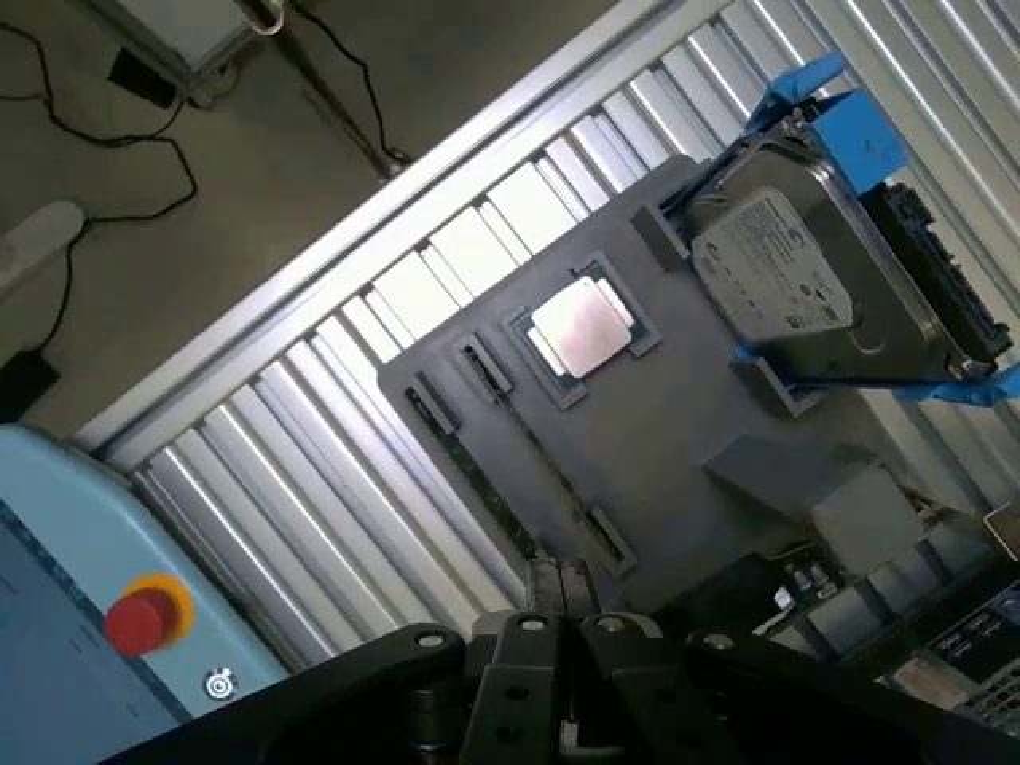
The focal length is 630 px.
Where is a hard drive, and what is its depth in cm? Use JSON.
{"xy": [837, 286], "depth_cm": 21.6}
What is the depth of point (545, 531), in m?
0.34
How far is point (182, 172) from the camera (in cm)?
116.8
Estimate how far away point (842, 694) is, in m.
0.09
